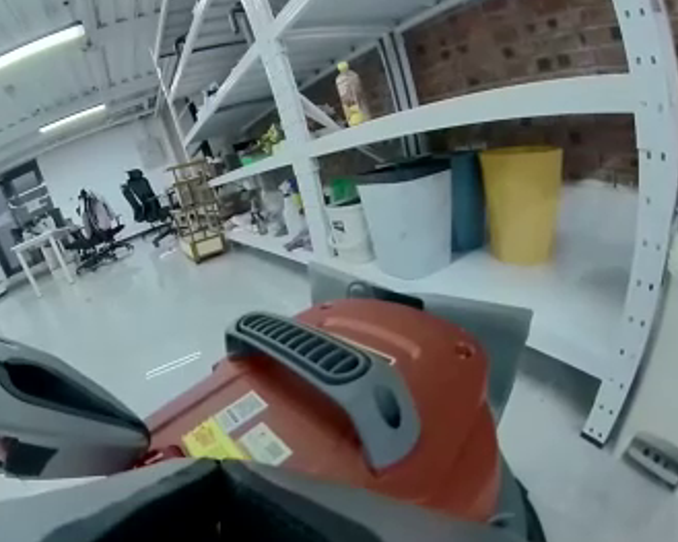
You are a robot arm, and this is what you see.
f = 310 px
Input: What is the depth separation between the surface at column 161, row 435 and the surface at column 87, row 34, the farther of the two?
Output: 2.15 metres.
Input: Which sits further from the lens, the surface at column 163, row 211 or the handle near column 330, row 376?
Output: The surface at column 163, row 211.
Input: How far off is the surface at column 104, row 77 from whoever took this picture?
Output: 3.50 metres.
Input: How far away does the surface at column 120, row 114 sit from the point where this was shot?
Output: 4.71 metres.
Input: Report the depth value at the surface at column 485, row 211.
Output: 0.99 metres.
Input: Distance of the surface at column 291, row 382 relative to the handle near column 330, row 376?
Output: 0.05 metres.
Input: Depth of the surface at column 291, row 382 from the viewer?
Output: 0.18 metres.
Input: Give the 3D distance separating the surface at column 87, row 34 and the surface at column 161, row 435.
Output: 4.36 metres.
